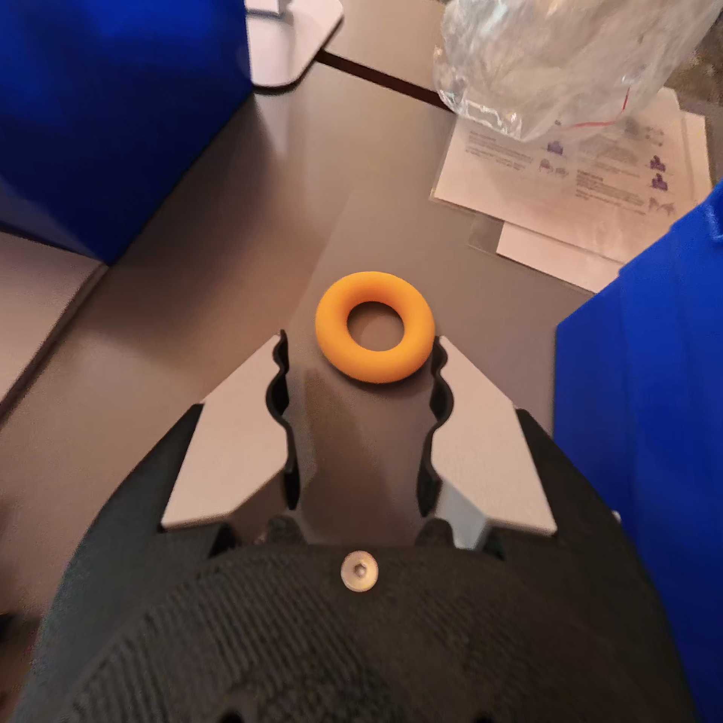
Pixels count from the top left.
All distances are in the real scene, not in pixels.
The straight-line distance between point [195, 415] and point [479, 149] is 295 millimeters.
The straight-line distance between point [120, 661] and point [702, 337] is 169 millimeters.
The straight-line distance between point [351, 391] and point [216, 45] is 226 millimeters.
